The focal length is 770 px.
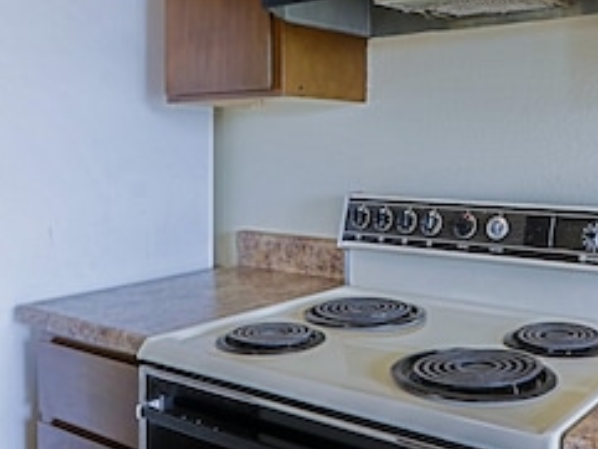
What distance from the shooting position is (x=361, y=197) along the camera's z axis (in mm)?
1924

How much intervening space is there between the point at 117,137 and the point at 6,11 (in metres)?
0.42

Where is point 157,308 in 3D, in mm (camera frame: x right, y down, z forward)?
(-307, 182, 1790)

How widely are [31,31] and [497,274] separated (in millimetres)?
1205

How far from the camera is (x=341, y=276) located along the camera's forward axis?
2046 mm

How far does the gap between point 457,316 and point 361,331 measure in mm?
244

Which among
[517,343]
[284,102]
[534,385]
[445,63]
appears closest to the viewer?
[534,385]

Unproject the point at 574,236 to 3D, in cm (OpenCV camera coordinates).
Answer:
(56, 2, 152)

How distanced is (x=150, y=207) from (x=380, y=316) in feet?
2.62

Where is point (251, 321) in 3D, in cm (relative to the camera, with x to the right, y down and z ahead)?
(-9, 20, 167)

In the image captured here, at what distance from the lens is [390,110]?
1900 millimetres

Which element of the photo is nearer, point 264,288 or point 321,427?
point 321,427

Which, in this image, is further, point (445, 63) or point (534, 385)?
point (445, 63)

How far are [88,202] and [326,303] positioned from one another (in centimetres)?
66

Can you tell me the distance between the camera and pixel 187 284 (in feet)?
6.84

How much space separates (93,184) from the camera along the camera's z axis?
199 cm

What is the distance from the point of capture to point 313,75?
183cm

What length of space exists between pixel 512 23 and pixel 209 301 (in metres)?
0.95

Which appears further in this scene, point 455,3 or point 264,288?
point 264,288

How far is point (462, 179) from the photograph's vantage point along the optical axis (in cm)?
177

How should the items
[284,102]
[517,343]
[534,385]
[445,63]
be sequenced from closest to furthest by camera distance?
[534,385] → [517,343] → [445,63] → [284,102]

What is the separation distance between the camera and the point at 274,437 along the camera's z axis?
131 cm

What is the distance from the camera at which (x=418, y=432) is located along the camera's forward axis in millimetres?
1114
